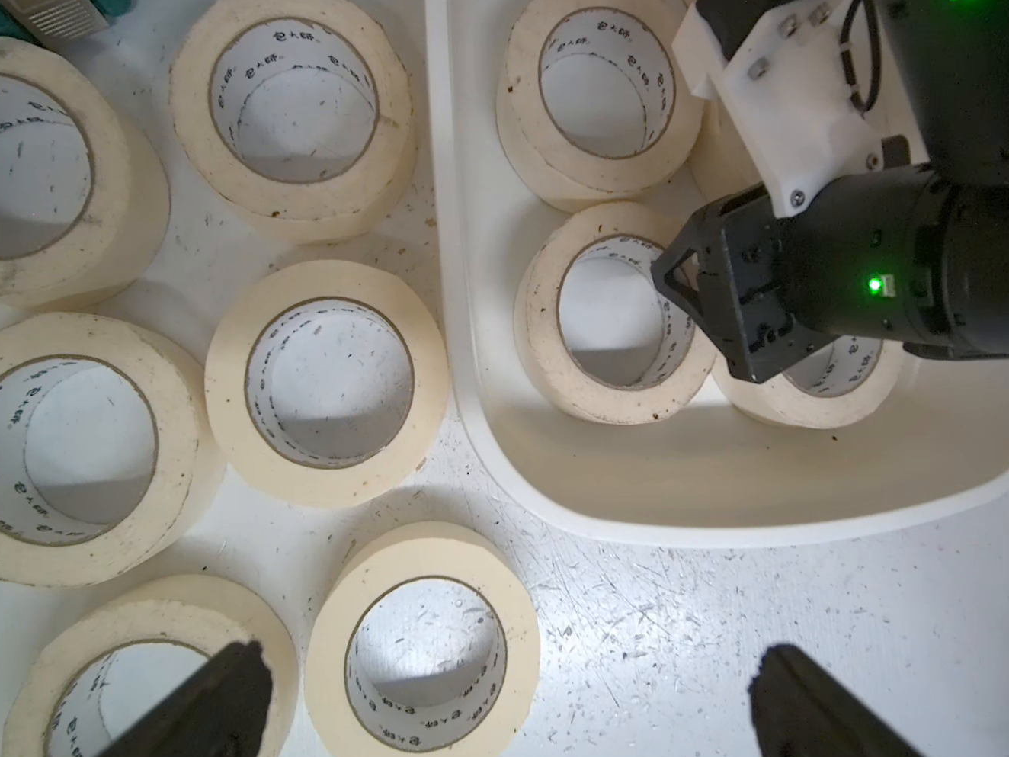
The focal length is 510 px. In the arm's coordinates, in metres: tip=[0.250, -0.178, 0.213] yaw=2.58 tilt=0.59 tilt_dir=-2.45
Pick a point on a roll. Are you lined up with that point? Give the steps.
Roll: pixel (4, 184)
Spot straight below the gripper: (439, 508)
Error right in the image: about -0.225 m
Error up in the image: about 0.161 m
Image right, in the arm's axes = (cos(yaw), sin(yaw)) = (cos(2.58), sin(2.58)) = (-0.846, 0.533)
Image up, in the arm's axes = (-sin(yaw), cos(yaw)) = (-0.533, -0.846)
Move = error right * image right + error up * image up = -0.225 * (-0.846, 0.533) + 0.161 * (-0.533, -0.846) = (0.105, -0.256) m
New position = tip + move = (0.250, -0.178) + (0.105, -0.256) = (0.355, -0.434) m
Distance to move = sqrt(0.105^2 + (-0.256)^2) = 0.277 m
Lined up (within 0.02 m)? 0.277 >= 0.02, so no
